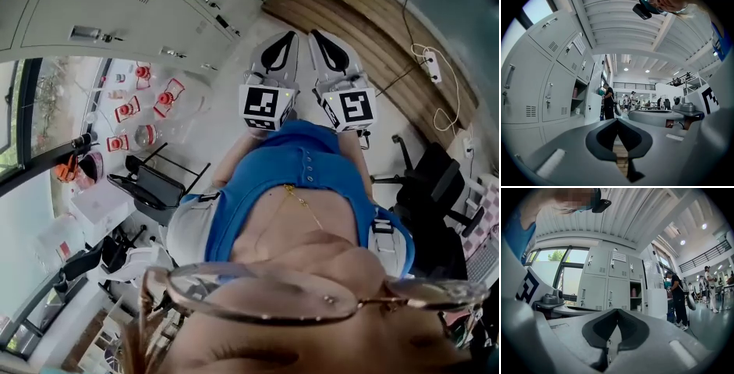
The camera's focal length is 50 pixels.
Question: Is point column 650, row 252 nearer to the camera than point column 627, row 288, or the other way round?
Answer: point column 627, row 288

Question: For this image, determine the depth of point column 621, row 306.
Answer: about 60.7 cm

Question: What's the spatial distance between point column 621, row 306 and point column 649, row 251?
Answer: about 256.5 cm

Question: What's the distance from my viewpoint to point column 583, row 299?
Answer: about 49.8 cm

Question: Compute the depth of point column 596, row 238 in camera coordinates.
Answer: about 130.1 cm

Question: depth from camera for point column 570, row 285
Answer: about 111.7 cm

